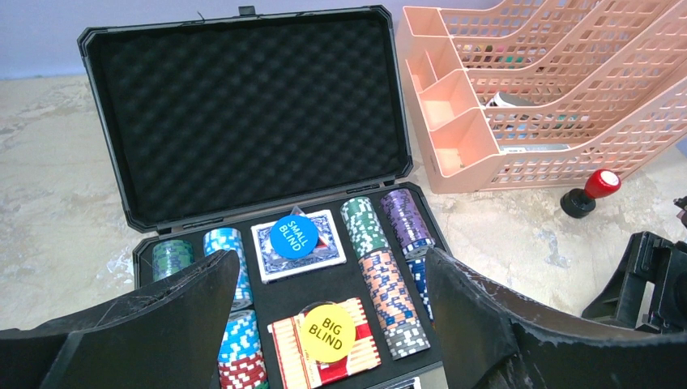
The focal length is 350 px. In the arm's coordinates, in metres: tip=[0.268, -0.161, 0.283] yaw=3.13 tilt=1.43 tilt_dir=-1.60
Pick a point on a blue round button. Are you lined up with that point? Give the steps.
Blue round button: at (294, 235)
Where the gripper would land if lowered vertically: (315, 347)
Offset right in the image ≈ -0.027 m
Offset up in the image ≈ 0.109 m
Image right, in the arm's axes = (cos(yaw), sin(yaw)) = (cos(3.13), sin(3.13)) = (-1.000, 0.012)
Image up, in the arm's axes = (-sin(yaw), cos(yaw)) = (-0.012, -1.000)
Move = offset right × image right + offset up × image up = -0.027 × (-1.000, 0.012) + 0.109 × (-0.012, -1.000) = (0.026, -0.109) m
Goal = tip + move = (0.268, -0.161) + (0.026, -0.109) = (0.294, -0.270) m
Distance to move = √(0.026² + (-0.109)²) = 0.112 m
Lined up (within 0.02 m)? 0.112 ≥ 0.02, so no
